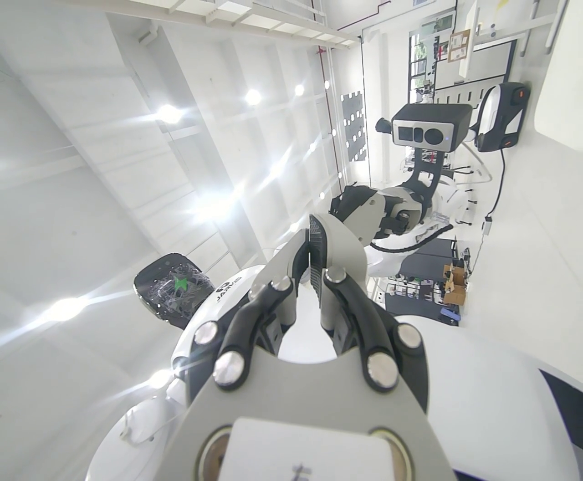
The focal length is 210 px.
From the camera, how far is the point at (436, 250), in meters? Answer in JSON. Answer: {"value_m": 4.17}
From the camera, how far is the high beamed ceiling at (90, 69), in meters? Answer in JSON. Answer: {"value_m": 3.31}
From the camera, how far is the point at (471, 77), in meters? Answer in JSON. Answer: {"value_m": 2.55}
